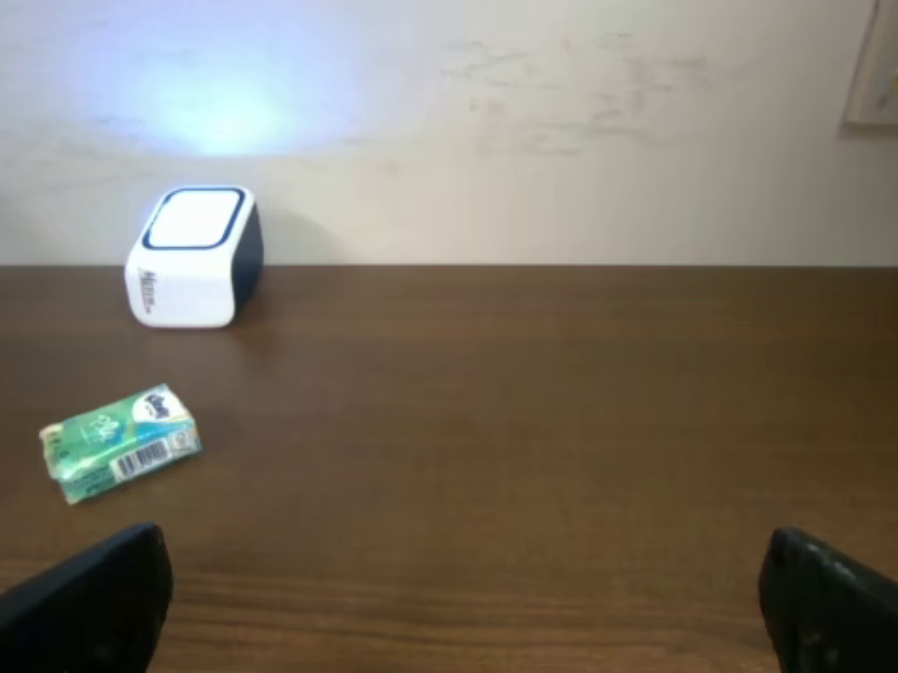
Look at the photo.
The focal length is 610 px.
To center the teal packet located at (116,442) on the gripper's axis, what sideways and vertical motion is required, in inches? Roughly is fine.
left: 8 in, down: 5 in

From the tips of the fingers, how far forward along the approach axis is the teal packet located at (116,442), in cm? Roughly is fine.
21 cm

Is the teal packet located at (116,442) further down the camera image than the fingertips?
no

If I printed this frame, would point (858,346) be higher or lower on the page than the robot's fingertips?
higher

